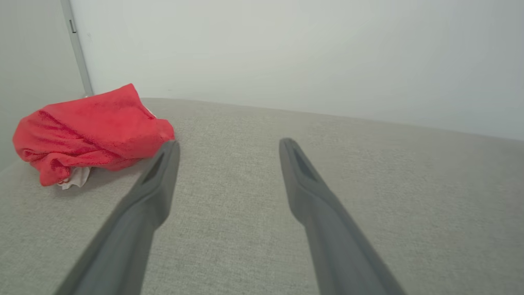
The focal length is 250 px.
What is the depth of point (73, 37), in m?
0.702
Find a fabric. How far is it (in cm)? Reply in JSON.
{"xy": [456, 200], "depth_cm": 27.6}
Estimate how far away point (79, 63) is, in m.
0.738
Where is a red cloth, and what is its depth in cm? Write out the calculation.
Location: (99, 130)
Opposite edges: (18, 154), (156, 118)
Apparent span = sqrt((156 - 18)^2 + (154 - 118)^2) = 143 px
True span ≈ 15.2 cm
Distance = focal length * true span / apparent span = 250 * 15.2 / 143 = 26.6 cm
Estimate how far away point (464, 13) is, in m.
0.522
